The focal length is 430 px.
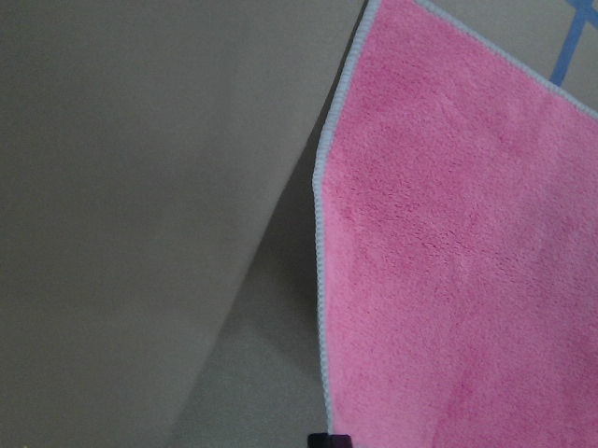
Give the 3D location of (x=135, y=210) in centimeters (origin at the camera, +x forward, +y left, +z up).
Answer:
(20.3, 7.7, 0.7)

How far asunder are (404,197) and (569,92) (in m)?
0.145

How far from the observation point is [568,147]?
10.97 inches

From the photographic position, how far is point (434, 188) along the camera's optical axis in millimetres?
243

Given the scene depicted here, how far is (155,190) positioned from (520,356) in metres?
0.237

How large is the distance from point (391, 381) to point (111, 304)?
0.490 feet

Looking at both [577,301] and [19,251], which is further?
[577,301]

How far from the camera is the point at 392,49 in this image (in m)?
0.237

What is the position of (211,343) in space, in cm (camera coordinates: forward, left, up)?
(21.8, 4.4, -6.0)

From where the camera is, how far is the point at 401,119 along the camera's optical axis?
0.237 meters

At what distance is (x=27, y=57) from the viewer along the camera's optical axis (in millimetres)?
186

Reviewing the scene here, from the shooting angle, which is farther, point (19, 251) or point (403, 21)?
point (403, 21)

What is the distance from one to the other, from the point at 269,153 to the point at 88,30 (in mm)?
98

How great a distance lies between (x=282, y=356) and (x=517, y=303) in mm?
150

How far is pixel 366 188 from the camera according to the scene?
9.12 inches

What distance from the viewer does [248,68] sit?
21.5 cm

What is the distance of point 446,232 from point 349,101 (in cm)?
9.1

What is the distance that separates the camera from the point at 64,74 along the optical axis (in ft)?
0.625

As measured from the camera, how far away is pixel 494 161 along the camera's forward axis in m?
0.257

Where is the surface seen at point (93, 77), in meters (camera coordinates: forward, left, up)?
(0.195, 0.092, 0.067)

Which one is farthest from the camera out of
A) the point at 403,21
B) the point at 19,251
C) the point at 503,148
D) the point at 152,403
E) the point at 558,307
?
the point at 558,307

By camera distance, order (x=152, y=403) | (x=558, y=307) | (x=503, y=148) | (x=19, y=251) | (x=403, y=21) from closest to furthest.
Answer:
(x=19, y=251), (x=152, y=403), (x=403, y=21), (x=503, y=148), (x=558, y=307)
